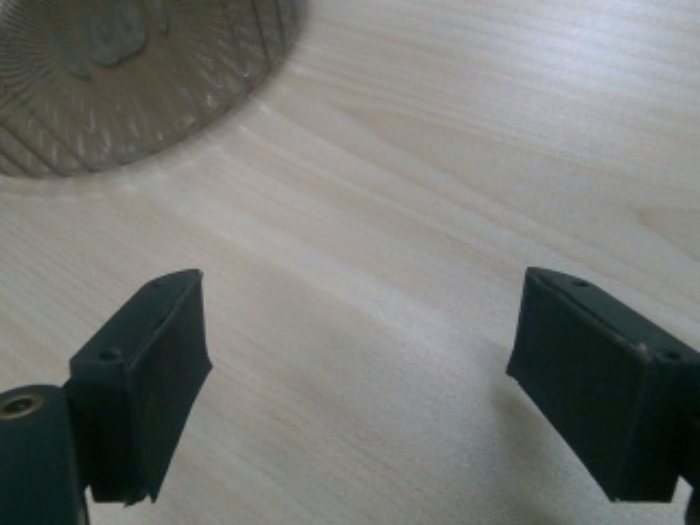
- measured depth of the surface at column 497, row 42 (cm): 17.3
- camera proximity the surface at column 316, row 403 vs the surface at column 327, row 47: surface at column 316, row 403
- d_depth(the surface at column 283, row 106, the surface at column 257, row 298) (cm): 3.4
- the surface at column 294, row 265 distance from the surface at column 257, row 298 (cm): 1.4
- true distance the surface at column 327, row 47 to the surface at column 283, row 106 (cm): 3.3
- spatial distance the surface at column 316, row 403 to the surface at column 497, row 42 (cm): 13.9
